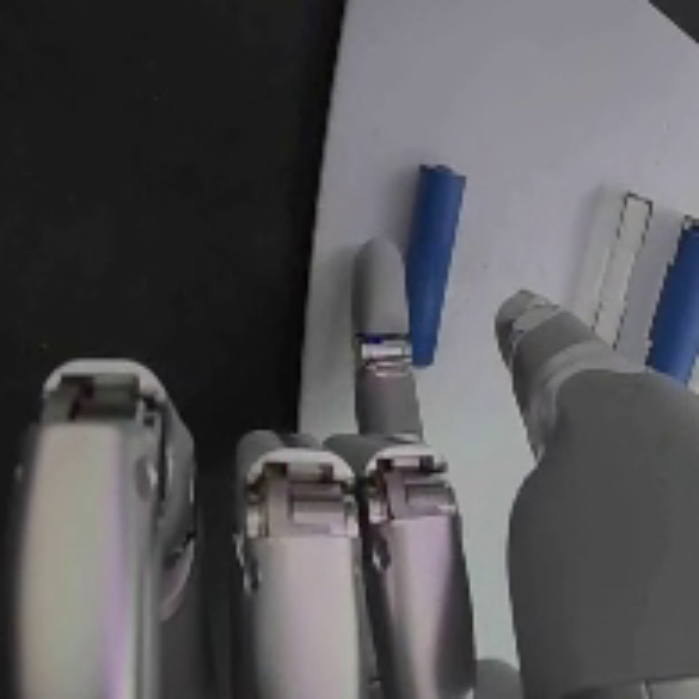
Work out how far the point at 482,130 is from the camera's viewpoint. 14.9 cm, roughly.
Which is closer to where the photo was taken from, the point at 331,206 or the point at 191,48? The closer one is the point at 191,48.
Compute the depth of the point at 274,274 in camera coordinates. The point at 274,274 sits about 14.8 cm away.
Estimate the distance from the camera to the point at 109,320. Close to 13.6 cm.
